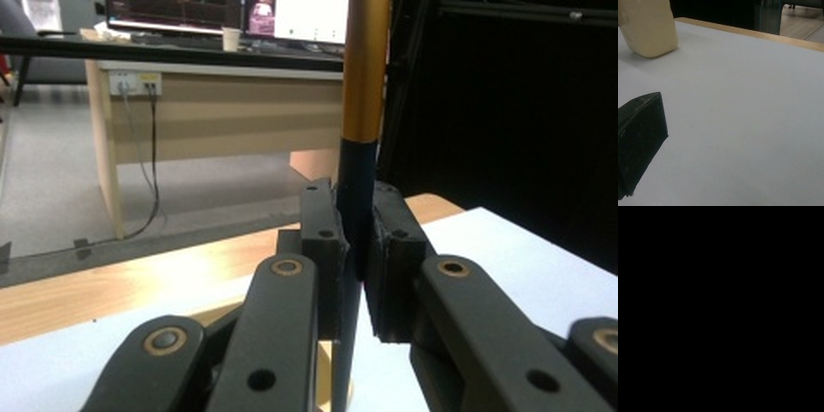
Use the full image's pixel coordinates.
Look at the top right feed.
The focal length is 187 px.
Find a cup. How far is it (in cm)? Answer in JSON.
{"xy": [646, 27], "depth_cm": 33.1}
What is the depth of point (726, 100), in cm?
26.0
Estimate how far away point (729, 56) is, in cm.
37.4
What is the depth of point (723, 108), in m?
0.247
